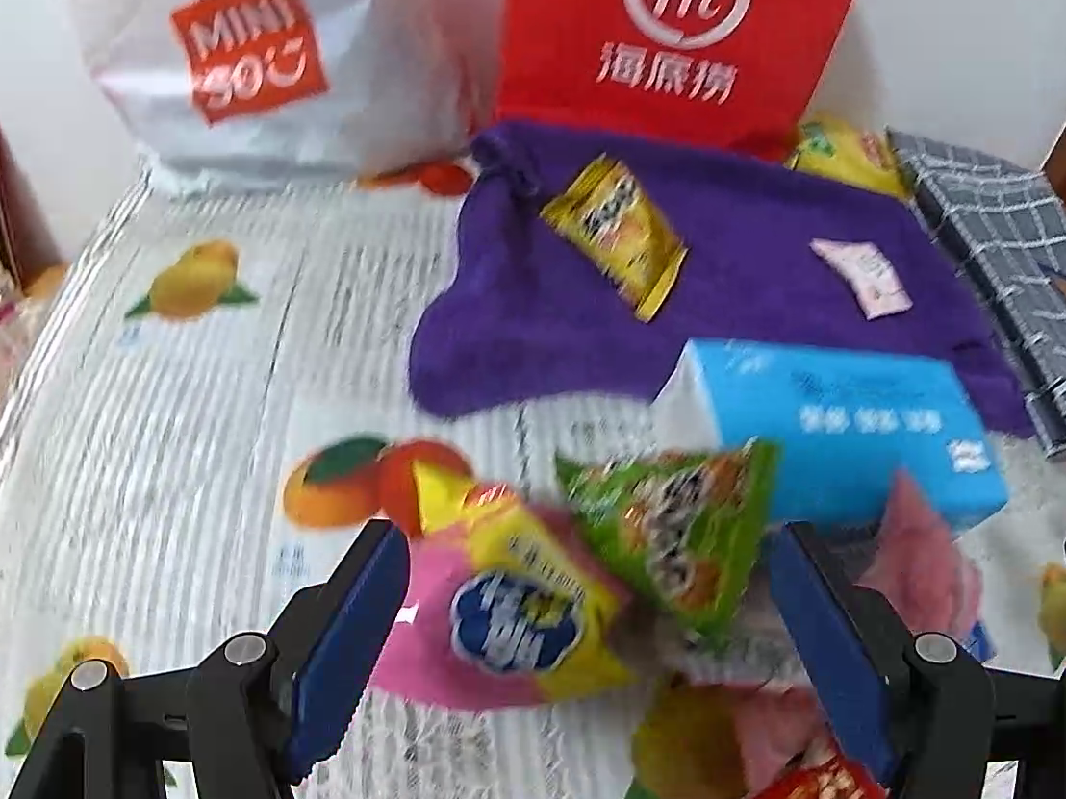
Q1. If the yellow snack packet at (616, 227) and the small pale pink packet at (866, 277) were both pushed rightward across the camera's view, which of the yellow snack packet at (616, 227) or the small pale pink packet at (866, 277) would be in the lead?
[1] the yellow snack packet
[2] the small pale pink packet
A1. [2] the small pale pink packet

Q2. If I'm facing the camera, should I look to my left or right of the small pale pink packet at (866, 277) to find the green packet at (678, 525)?
[1] left
[2] right
A2. [2] right

